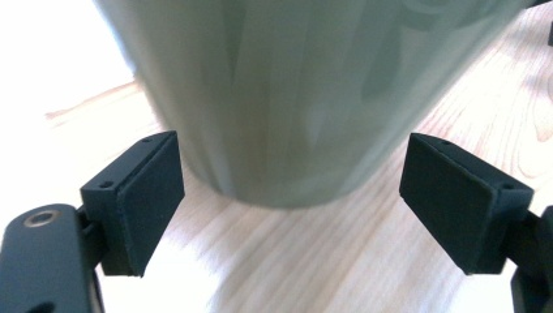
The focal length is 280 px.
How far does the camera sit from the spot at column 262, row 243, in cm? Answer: 15.9 centimetres.
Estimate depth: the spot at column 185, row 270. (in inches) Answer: 5.8 inches.
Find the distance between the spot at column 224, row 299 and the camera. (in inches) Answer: 5.6 inches.
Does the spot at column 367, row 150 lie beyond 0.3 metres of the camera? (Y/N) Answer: N.
